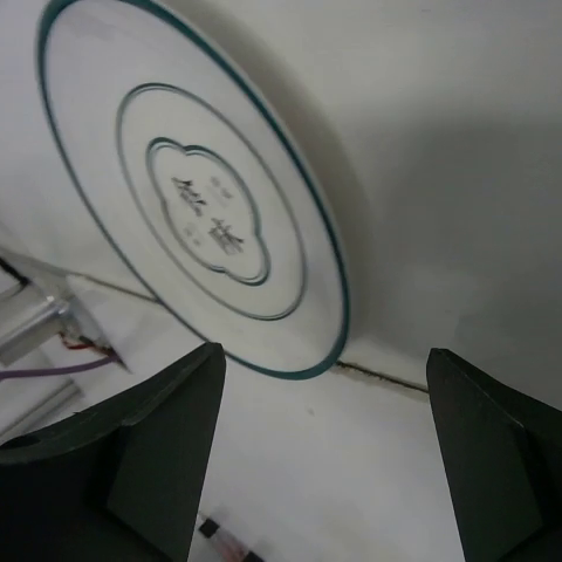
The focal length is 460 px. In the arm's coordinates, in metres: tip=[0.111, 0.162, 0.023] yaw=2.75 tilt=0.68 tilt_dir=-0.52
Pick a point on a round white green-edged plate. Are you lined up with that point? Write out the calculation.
Round white green-edged plate: pixel (189, 172)
Where the gripper would land if lowered straight down: (384, 291)
Gap right in the picture ≈ -0.100 m
Gap up in the picture ≈ 0.015 m
Picture right, in the arm's axes = (cos(yaw), sin(yaw)) = (cos(2.75), sin(2.75)) = (-0.924, 0.382)
Picture up, in the arm's axes = (-sin(yaw), cos(yaw)) = (-0.382, -0.924)
Move = gap right × picture right + gap up × picture up = -0.100 × (-0.924, 0.382) + 0.015 × (-0.382, -0.924) = (0.087, -0.052) m
New position = tip + move = (0.111, 0.162) + (0.087, -0.052) = (0.198, 0.110) m
Length of the move = √(0.087² + (-0.052)²) = 0.101 m
Lined up (within 0.02 m)? 0.101 ≥ 0.02, so no
